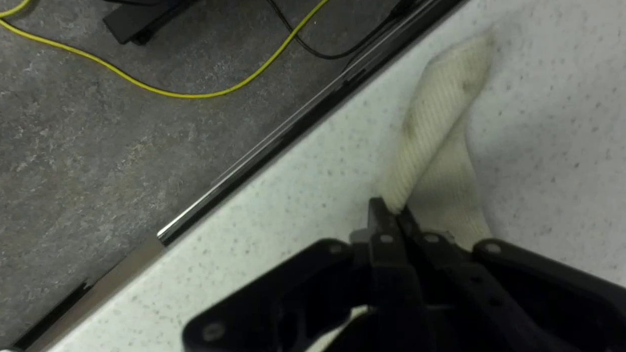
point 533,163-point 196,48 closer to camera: point 533,163
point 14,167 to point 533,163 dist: 125.9 centimetres
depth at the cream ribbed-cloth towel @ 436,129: 16.4 centimetres
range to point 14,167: 102.8 centimetres
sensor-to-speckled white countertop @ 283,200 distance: 18.3 centimetres
